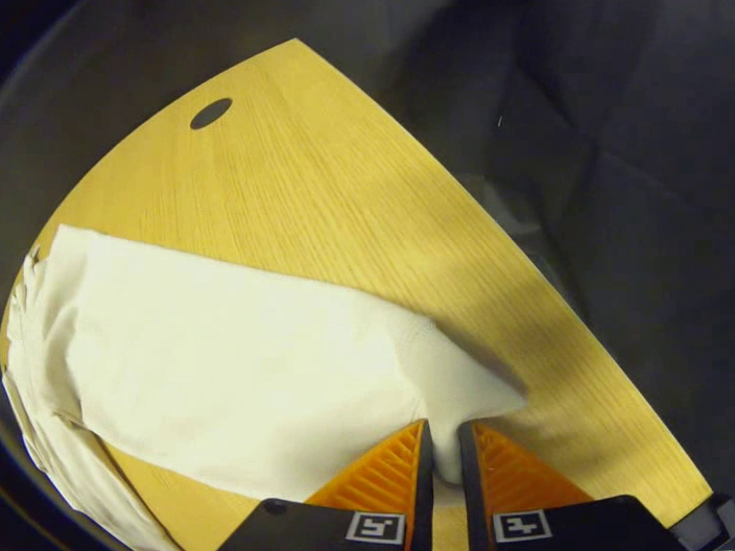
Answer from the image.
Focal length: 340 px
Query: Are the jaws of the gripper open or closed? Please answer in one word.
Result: Open
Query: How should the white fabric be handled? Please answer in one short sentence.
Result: It should be grasped gently at an edge and moved slowly to avoid creasing it.
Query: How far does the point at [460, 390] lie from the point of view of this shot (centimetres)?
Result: About 12.6 cm.
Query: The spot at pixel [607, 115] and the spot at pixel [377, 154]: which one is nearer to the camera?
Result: The spot at pixel [377, 154].
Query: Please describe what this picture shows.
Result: A gripper with orange and black fingers is positioned at a piece of white fabric lying on a light wood-grain tabletop, with dark material visible beyond the table's edge.
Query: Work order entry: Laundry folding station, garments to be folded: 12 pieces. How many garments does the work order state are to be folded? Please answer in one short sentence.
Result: The work order states that 12 pieces are to be folded.
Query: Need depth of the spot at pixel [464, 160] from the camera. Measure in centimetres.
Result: About 65.2 cm.
